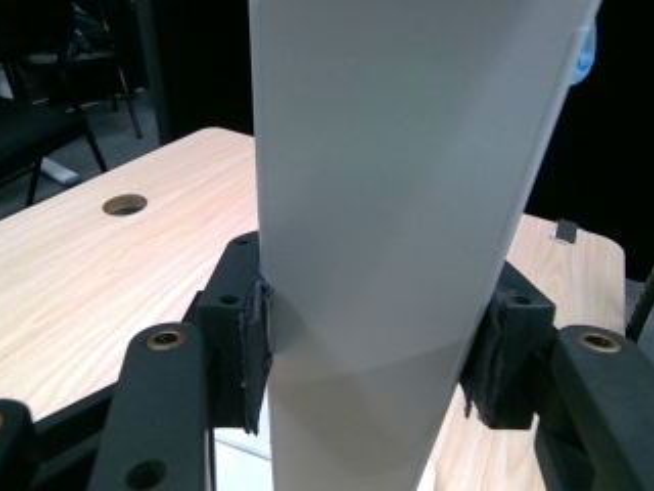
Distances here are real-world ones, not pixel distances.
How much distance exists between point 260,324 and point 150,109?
2565 millimetres

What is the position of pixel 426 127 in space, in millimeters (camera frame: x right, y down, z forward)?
(14, -16, 62)

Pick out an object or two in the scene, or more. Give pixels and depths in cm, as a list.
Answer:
- white post (385, 205): 7.0 cm

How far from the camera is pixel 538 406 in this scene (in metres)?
0.076

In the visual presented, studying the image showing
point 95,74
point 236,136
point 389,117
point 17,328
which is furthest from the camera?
point 95,74

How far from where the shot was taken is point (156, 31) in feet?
4.764

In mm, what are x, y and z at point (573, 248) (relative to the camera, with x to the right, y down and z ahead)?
(270, 3, 489)

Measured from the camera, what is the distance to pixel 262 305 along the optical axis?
8.4 cm

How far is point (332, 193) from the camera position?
0.230 feet

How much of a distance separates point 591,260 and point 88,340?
48.8 cm

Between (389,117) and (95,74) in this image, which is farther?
(95,74)

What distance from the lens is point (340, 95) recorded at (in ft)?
0.200

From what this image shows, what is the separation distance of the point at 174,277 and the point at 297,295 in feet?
1.167

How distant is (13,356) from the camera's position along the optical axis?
0.327 meters

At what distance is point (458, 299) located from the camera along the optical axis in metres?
0.078

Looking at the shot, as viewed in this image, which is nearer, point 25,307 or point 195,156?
point 25,307

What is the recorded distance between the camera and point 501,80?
0.057m
